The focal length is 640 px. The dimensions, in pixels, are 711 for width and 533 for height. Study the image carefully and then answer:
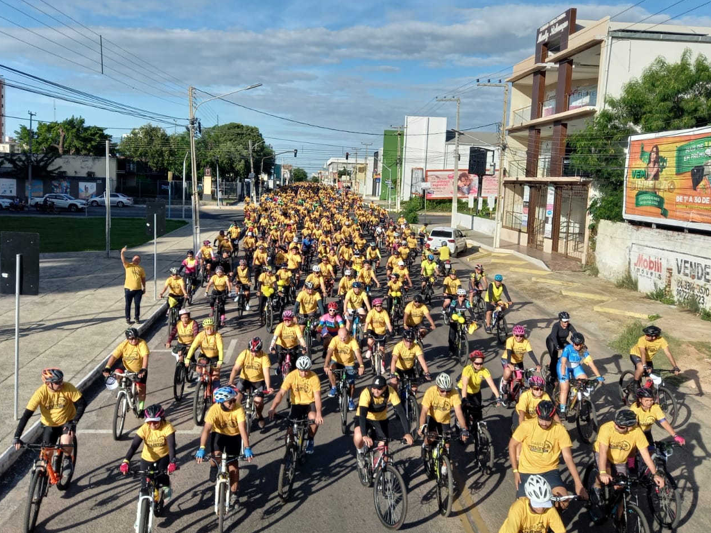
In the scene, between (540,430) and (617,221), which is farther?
(617,221)

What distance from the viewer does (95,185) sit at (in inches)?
2487

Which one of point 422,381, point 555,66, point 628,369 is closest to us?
point 422,381

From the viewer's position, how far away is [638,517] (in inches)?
252

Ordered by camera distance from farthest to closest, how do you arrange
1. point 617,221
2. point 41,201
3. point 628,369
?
point 41,201
point 617,221
point 628,369

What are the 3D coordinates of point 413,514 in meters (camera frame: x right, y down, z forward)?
(0.66, 2.83, 7.48)

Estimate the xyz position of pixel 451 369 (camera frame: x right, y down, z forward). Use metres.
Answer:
(1.95, 2.12, 13.31)

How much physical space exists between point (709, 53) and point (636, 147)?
1112 centimetres

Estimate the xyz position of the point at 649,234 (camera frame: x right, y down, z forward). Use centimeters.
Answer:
(1031, -112, 2283)

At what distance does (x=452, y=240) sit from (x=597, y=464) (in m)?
27.7

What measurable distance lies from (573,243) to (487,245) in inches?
208

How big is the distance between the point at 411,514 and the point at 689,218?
16.8 meters

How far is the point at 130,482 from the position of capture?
799 cm

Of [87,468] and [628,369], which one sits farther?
[628,369]

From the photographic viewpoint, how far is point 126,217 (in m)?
53.2

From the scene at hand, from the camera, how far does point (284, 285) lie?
16.5 m

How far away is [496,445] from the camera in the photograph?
9.62 metres

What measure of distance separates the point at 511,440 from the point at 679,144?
18.2 metres

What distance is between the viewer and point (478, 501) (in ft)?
25.7

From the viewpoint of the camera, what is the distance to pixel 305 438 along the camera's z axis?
8.31 meters

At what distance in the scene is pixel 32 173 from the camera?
59.8 m

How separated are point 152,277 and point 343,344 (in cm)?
1630

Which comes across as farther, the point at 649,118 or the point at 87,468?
the point at 649,118
